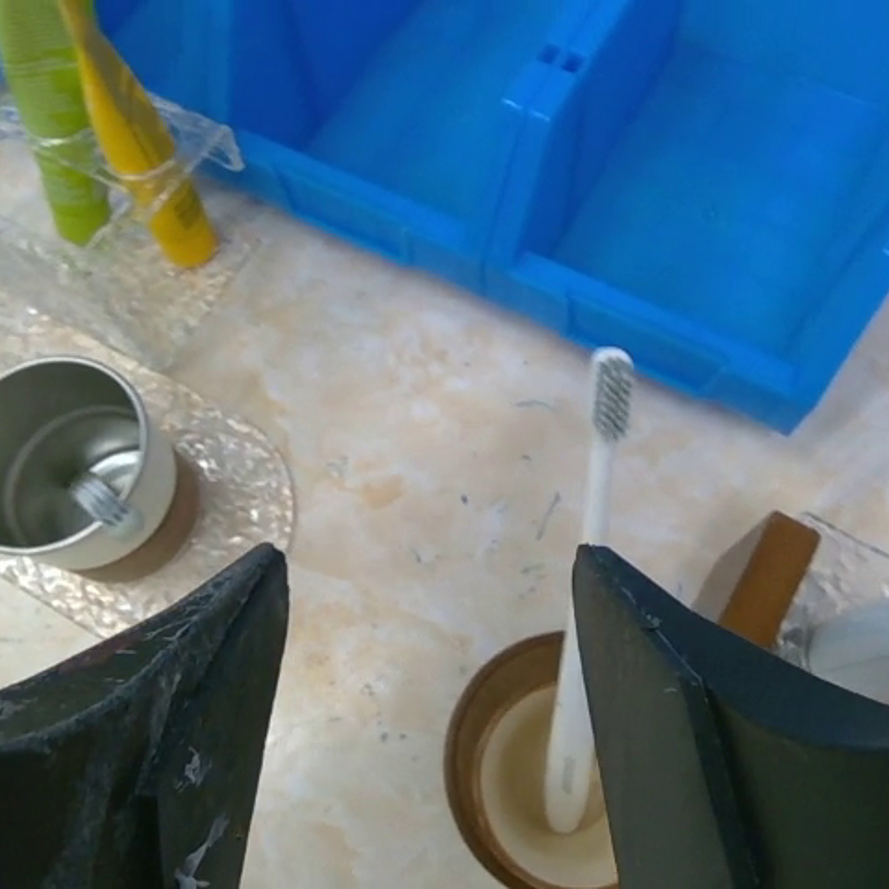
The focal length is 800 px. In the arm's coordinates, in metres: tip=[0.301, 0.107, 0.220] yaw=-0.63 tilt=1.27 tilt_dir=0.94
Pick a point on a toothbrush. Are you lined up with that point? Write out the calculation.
Toothbrush: pixel (573, 749)
Going straight down, the gripper lands at: (445, 691)
Gap right in the image ≈ 0.042 m
Gap up in the image ≈ -0.027 m
Image right, in the arm's axes = (cos(yaw), sin(yaw)) = (cos(-0.63), sin(-0.63)) = (0.808, -0.589)
Image up, in the arm's axes = (-sin(yaw), cos(yaw)) = (0.589, 0.808)
Move = gap right × image right + gap up × image up = 0.042 × (0.808, -0.589) + (-0.027) × (0.589, 0.808) = (0.018, -0.047) m
Goal = tip + move = (0.301, 0.107) + (0.018, -0.047) = (0.319, 0.060) m
Distance to move = √(0.018² + (-0.047)²) = 0.050 m
Lined up (within 0.02 m)? 0.050 ≥ 0.02, so no
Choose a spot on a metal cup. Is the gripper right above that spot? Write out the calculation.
Metal cup: pixel (60, 458)
Going straight down, the gripper lands at: (445, 691)
Gap right in the image ≈ -0.168 m
Gap up in the image ≈ 0.094 m
Image right, in the arm's axes = (cos(yaw), sin(yaw)) = (cos(-0.63), sin(-0.63)) = (0.808, -0.589)
Image up, in the arm's axes = (-sin(yaw), cos(yaw)) = (0.589, 0.808)
Move = gap right × image right + gap up × image up = -0.168 × (0.808, -0.589) + 0.094 × (0.589, 0.808) = (-0.080, 0.175) m
Goal = tip + move = (0.301, 0.107) + (-0.080, 0.175) = (0.221, 0.282) m
Distance to move = √((-0.080)² + 0.175²) = 0.192 m
Lined up (within 0.02 m)? 0.192 ≥ 0.02, so no
